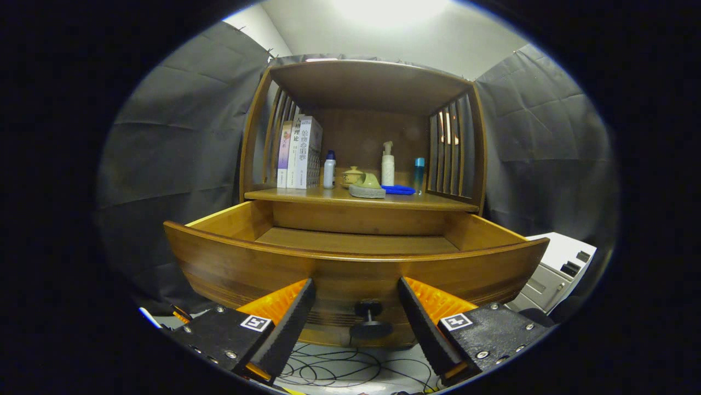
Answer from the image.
**Question:** What's the depth of the point at x=339, y=94 in this frame? Roughly is fine. Spell it out.
**Answer:** Forty-nine centimetres.

**Question:** Which of the point at x=448, y=195 or the point at x=503, y=224 is the shorter distance from the camera?
**Answer:** The point at x=448, y=195.

**Question:** Is the point at x=349, y=101 more in the foreground than the point at x=211, y=262? Answer yes or no.
**Answer:** No.

**Question:** distance the point at x=476, y=130 and the point at x=339, y=94
Roughly is fine. Spell it out.
**Answer:** Forty-four centimetres.

**Question:** Compute the norm of the vector from the point at x=349, y=101 to the point at x=503, y=224. Roughly is fine. Spell it out.
**Answer:** One hundred eighteen centimetres.

**Question:** Need the farther of the point at x=432, y=109 and the point at x=476, y=130 from the camera.
**Answer:** The point at x=432, y=109.

